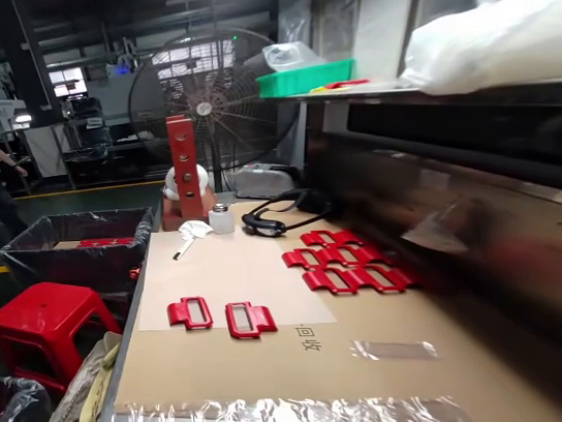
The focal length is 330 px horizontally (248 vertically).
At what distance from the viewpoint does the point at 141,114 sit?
12.866ft

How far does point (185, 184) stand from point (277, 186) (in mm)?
372

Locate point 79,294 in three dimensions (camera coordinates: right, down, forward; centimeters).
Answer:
(-71.3, 41.7, 103.0)

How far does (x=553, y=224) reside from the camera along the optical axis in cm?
56.3

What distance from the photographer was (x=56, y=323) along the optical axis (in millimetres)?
834

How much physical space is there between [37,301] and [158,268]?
71.4 centimetres

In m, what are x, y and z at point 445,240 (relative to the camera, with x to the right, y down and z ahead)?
(0.236, 0.067, 0.674)

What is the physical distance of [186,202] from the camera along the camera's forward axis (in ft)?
2.96

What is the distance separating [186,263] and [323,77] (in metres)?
0.65

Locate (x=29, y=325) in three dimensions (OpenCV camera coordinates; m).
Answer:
(-0.761, 0.491, 0.807)

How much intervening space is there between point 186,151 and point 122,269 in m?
0.66

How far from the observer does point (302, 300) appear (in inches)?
24.94

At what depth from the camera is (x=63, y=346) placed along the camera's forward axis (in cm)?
84.6

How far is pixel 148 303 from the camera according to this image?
57.1 cm

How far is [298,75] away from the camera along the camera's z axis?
0.89 m

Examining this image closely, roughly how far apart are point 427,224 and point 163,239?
0.56 m

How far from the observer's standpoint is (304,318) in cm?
58.6

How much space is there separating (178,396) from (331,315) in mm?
306
